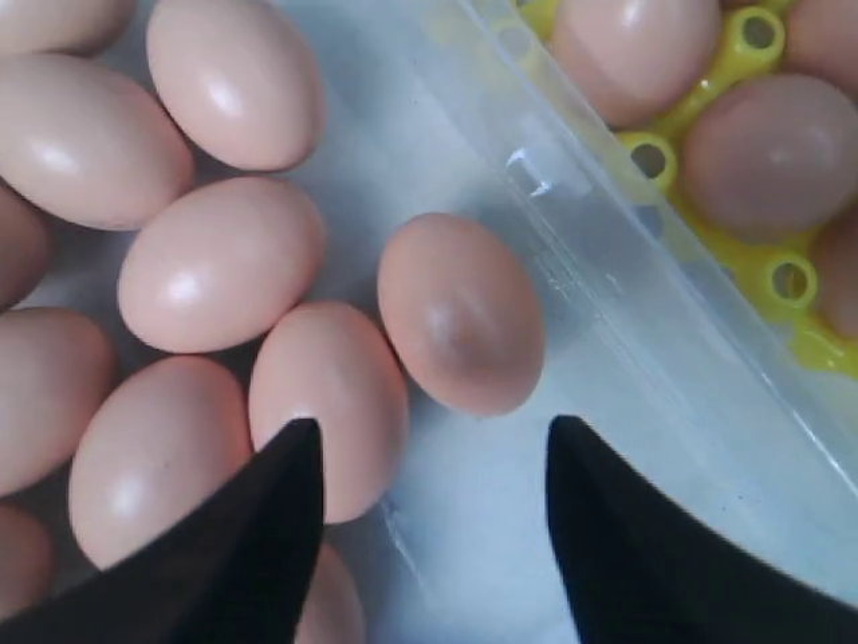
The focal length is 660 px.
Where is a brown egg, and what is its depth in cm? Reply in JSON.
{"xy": [326, 368], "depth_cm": 16.0}
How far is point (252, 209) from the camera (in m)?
0.170
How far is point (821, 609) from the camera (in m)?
0.063
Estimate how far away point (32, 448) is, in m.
0.163
